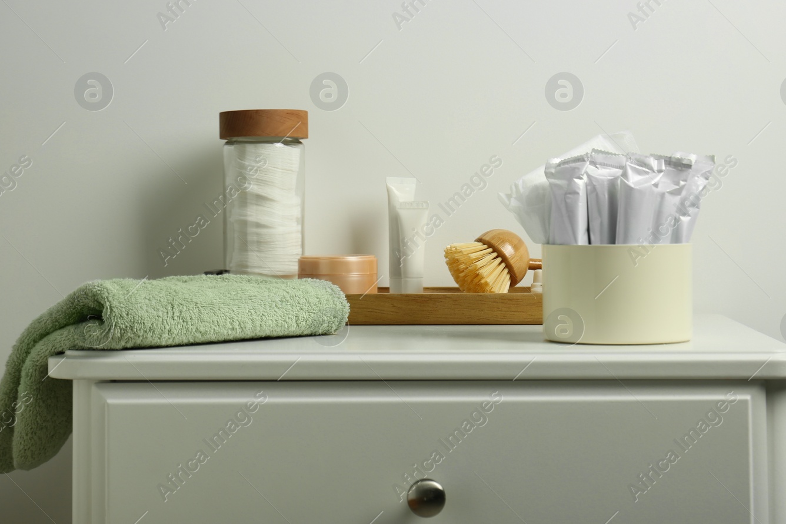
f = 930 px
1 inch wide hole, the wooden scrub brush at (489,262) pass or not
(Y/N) N
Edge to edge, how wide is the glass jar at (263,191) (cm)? Around 8.6 centimetres
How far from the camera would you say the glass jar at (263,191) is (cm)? Around 100.5 centimetres
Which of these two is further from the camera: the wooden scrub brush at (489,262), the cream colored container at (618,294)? The wooden scrub brush
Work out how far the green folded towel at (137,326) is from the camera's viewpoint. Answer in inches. Around 30.7 inches
